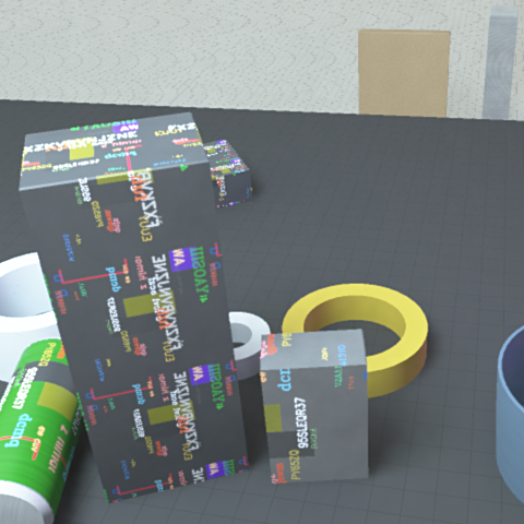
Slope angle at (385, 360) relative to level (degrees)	1
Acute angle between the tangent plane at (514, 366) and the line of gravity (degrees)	3
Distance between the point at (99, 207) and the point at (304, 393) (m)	0.155
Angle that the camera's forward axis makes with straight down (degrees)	58
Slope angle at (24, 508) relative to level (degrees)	90
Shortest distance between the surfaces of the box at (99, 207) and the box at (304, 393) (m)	0.015
